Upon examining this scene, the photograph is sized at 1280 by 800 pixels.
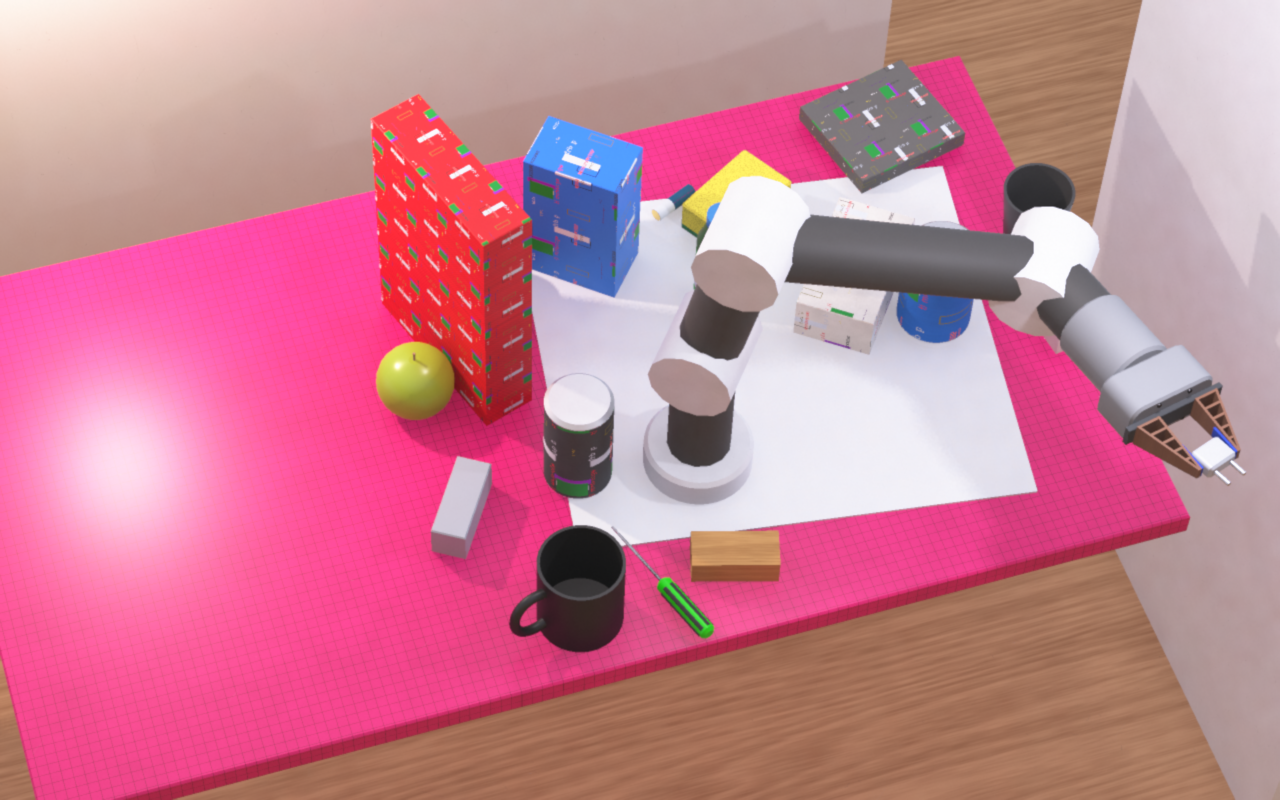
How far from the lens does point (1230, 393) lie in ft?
11.684

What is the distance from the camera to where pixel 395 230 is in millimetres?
3141

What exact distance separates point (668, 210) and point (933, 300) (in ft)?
1.004

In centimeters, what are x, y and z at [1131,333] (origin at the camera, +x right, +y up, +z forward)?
(43.7, 5.9, 292.6)

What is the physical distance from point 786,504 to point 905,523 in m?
0.115

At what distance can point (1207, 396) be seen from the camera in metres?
2.917

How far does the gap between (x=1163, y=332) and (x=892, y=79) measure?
0.498 meters

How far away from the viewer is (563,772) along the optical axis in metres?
3.845

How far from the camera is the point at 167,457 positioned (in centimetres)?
316.5

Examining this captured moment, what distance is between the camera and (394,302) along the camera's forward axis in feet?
10.648

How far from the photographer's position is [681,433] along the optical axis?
309.6cm

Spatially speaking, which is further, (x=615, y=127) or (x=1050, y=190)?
(x=615, y=127)

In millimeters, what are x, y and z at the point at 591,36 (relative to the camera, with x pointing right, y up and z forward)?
(-53, 397, 3594)

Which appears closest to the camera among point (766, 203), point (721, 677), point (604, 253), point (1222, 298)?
point (766, 203)

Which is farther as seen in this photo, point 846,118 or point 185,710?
point 846,118

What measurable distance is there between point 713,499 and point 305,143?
728 millimetres

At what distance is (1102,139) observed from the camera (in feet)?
14.536
